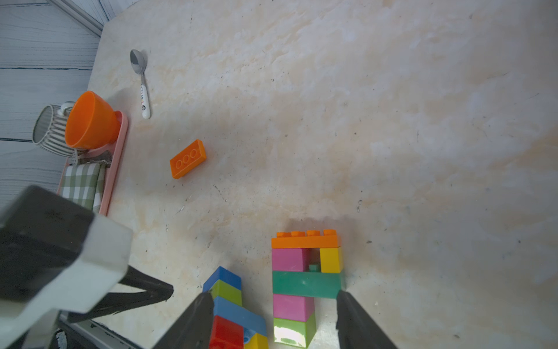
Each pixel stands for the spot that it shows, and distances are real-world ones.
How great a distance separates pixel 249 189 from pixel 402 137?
0.572ft

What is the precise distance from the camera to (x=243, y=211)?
248 millimetres

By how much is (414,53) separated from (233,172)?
9.27 inches

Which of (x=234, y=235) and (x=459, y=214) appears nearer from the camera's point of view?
(x=459, y=214)

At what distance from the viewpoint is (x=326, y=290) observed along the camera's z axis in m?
0.162

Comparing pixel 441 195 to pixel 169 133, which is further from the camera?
pixel 169 133

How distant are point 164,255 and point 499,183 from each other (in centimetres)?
38.4

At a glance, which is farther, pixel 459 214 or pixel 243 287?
pixel 243 287

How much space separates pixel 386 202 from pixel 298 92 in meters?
0.159

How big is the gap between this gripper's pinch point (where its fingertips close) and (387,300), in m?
0.128

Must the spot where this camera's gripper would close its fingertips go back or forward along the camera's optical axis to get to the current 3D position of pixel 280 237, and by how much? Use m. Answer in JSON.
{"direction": "forward", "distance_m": 0.094}

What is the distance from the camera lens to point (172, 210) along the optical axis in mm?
306

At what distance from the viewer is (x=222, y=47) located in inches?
12.90

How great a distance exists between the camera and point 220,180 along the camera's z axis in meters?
0.275

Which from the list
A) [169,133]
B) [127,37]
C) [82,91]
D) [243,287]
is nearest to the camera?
[243,287]

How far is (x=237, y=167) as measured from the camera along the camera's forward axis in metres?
0.266

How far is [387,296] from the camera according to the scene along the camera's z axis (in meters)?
0.169

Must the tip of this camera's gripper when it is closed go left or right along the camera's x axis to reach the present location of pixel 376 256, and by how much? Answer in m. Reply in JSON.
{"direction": "right", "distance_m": 0.091}

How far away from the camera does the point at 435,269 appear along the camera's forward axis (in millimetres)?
159

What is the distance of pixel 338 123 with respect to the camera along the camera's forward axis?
0.217 meters

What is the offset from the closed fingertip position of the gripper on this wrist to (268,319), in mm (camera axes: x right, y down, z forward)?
(-8, 83, 114)

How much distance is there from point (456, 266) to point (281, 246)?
0.463 feet

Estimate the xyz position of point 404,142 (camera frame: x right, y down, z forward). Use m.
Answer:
(0.122, -0.038, 0.186)

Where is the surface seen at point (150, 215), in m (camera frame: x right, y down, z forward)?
(-0.208, 0.047, 0.327)

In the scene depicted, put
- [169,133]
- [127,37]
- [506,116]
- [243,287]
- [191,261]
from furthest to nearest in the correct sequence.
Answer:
[127,37] → [169,133] → [191,261] → [243,287] → [506,116]

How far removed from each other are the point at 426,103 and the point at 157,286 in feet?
0.974

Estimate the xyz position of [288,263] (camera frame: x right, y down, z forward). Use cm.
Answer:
(1.2, 6.7, 18.0)
